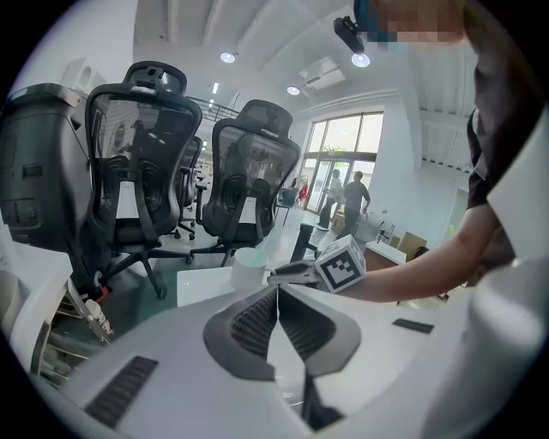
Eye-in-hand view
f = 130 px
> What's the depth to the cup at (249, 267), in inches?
Around 10.8 inches
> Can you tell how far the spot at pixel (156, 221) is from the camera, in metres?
Around 0.508 metres
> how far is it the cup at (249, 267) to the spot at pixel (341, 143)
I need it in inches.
Around 220.2 inches
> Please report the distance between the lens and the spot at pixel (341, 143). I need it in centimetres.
Around 418.7 centimetres
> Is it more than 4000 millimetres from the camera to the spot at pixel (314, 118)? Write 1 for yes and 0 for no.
1
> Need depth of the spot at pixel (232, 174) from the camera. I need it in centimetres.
Around 68.4 centimetres
